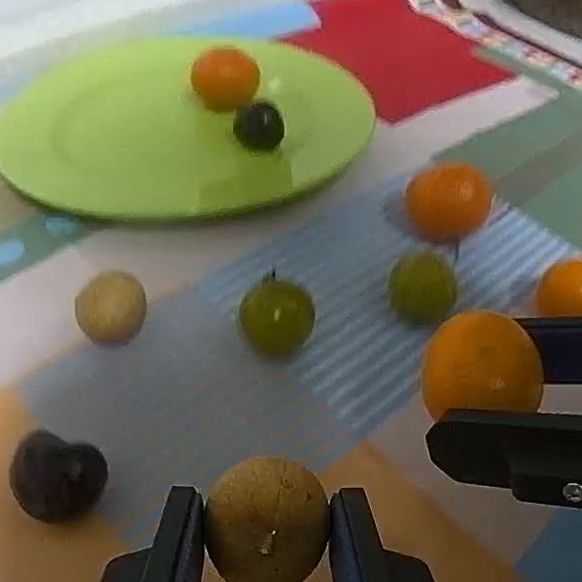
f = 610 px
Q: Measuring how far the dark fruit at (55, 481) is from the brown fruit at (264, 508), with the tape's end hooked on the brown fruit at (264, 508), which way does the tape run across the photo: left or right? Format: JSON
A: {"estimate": "left"}
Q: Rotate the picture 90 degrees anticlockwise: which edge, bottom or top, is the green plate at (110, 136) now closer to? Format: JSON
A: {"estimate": "bottom"}
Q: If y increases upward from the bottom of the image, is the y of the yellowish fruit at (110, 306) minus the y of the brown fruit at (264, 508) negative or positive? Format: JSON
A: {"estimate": "positive"}
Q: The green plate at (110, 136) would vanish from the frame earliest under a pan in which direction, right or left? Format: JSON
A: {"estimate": "right"}
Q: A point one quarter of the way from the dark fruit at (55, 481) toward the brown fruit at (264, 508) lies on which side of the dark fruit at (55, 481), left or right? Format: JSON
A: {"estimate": "right"}
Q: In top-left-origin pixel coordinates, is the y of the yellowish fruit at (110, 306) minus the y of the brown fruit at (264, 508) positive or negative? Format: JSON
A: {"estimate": "negative"}
